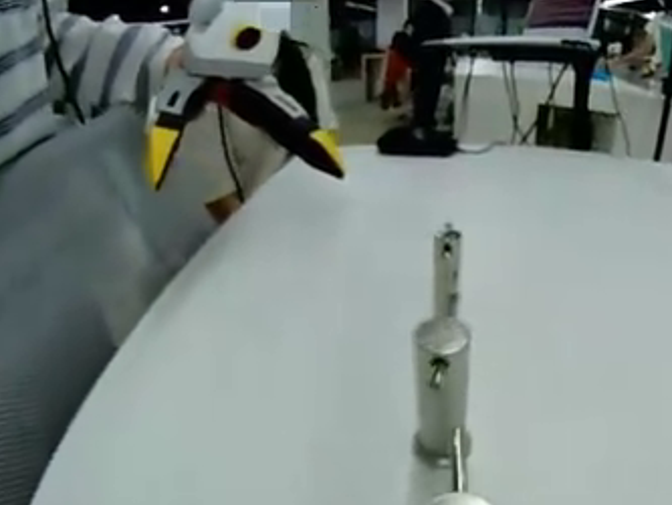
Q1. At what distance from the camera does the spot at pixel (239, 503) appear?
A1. Approximately 15.8 cm.

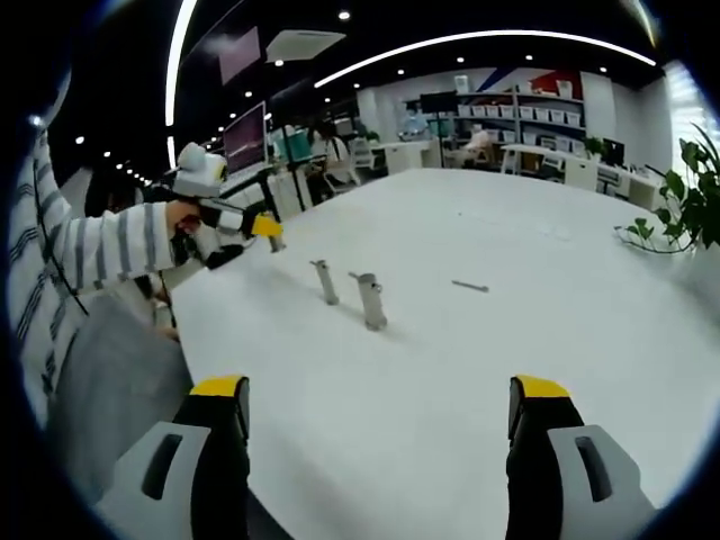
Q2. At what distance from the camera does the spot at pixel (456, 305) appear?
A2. Approximately 27.6 cm.

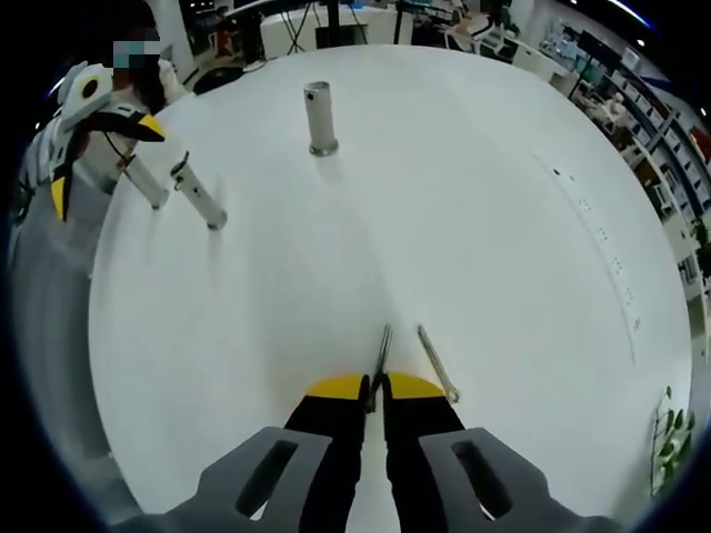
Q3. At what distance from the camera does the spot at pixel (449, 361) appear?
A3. Approximately 12.6 cm.

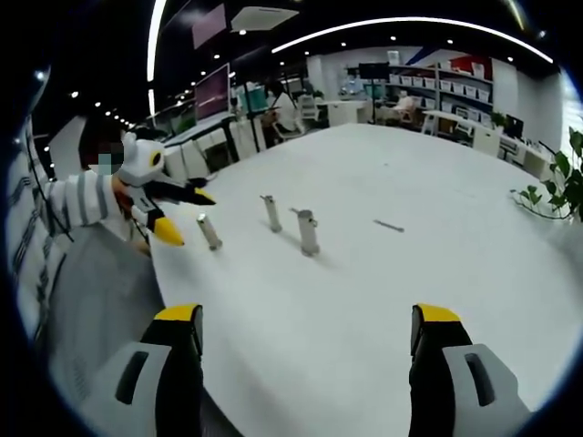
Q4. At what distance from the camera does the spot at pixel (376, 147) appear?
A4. Approximately 63.0 cm.

